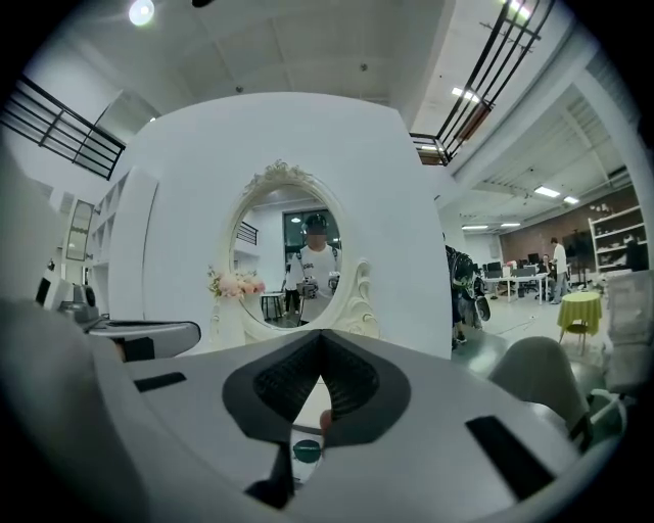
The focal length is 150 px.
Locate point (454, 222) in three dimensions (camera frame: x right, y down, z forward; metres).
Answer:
(3.403, -0.937, 3.317)

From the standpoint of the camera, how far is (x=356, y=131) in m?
0.610

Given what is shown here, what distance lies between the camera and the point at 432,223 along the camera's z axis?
21.36 inches

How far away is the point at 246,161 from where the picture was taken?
2.042 ft

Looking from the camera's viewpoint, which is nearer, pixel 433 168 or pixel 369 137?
pixel 369 137

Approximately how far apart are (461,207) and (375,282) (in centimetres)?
453.0

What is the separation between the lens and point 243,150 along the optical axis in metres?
0.638

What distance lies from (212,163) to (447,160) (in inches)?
133.03

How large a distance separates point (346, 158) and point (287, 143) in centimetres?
29.1

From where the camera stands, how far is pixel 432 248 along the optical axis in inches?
20.78

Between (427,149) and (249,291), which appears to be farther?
(427,149)

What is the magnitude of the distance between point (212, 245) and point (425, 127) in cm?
492.4

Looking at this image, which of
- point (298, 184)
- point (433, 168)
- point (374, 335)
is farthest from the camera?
point (433, 168)

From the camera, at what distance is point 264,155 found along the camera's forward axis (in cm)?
61.2

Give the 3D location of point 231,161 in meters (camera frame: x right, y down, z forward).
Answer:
(-0.476, -0.487, 0.638)

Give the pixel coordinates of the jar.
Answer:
(306, 449)

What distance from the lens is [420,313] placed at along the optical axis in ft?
1.622

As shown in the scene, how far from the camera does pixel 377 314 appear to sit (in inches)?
19.43
